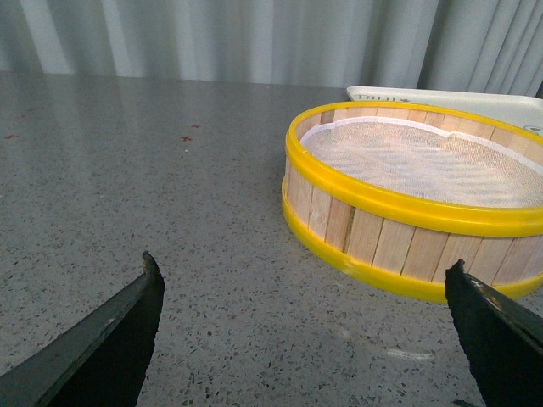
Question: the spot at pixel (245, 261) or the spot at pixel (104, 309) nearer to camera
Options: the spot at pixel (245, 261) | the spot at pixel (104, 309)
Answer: the spot at pixel (104, 309)

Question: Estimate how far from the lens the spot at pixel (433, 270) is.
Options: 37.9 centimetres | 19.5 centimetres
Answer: 19.5 centimetres

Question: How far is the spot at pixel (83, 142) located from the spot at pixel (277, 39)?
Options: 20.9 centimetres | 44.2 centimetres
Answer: 44.2 centimetres

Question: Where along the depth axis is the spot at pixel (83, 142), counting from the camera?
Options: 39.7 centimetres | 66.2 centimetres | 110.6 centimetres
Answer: 39.7 centimetres

